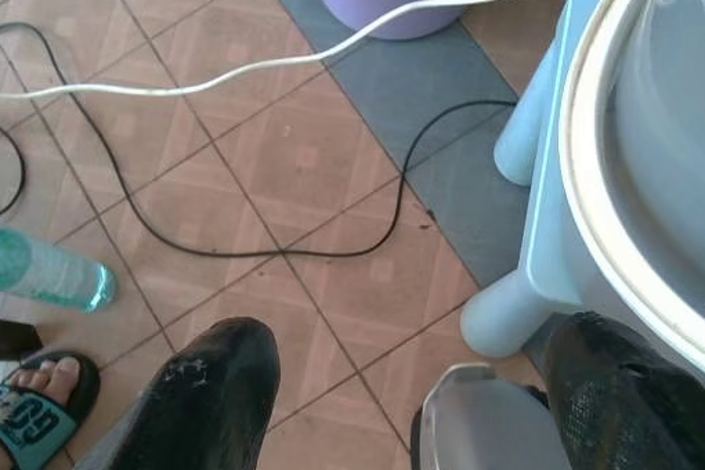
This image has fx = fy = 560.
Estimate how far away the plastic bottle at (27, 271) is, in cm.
61.9
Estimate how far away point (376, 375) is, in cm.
70.4
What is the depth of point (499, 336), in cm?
62.3
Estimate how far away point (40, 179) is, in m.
0.787
